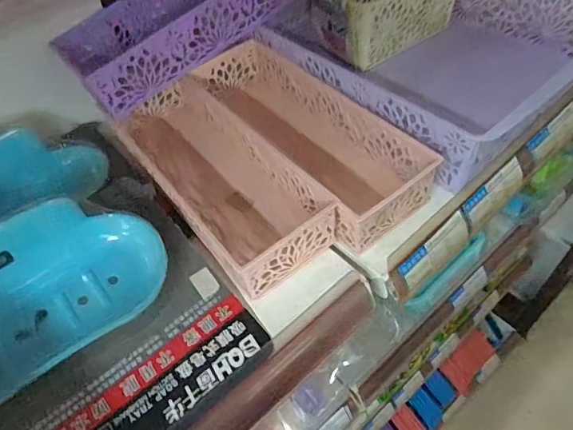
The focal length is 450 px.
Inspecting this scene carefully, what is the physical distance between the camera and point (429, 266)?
1.194 ft

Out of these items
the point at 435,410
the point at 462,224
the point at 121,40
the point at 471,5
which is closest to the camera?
the point at 462,224

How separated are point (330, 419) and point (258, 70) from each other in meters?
0.426

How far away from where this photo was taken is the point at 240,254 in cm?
36.6

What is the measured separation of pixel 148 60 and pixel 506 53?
15.49 inches

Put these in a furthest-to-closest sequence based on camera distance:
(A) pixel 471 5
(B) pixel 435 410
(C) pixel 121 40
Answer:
(B) pixel 435 410 > (A) pixel 471 5 > (C) pixel 121 40

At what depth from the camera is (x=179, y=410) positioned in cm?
29.6

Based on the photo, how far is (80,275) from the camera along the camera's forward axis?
0.347 meters

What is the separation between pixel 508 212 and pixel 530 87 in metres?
0.210

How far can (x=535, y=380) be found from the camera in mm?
1280

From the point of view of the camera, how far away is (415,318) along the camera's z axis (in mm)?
611

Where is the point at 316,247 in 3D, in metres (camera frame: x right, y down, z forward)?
(0.023, 0.025, 0.354)

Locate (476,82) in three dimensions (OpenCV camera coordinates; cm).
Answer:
(23.3, -16.2, 55.4)

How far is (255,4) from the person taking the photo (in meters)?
0.435

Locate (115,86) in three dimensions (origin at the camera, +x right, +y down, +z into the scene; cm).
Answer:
(-14.9, -11.2, 39.5)

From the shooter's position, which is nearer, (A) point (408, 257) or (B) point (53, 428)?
(B) point (53, 428)

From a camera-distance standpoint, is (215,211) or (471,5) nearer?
(215,211)

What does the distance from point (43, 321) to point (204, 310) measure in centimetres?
11.9

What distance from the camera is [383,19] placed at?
0.462 meters

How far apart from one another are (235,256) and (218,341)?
0.239ft

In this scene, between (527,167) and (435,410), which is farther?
(435,410)

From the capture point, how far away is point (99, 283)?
1.137 ft

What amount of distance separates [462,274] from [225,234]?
16.77 inches
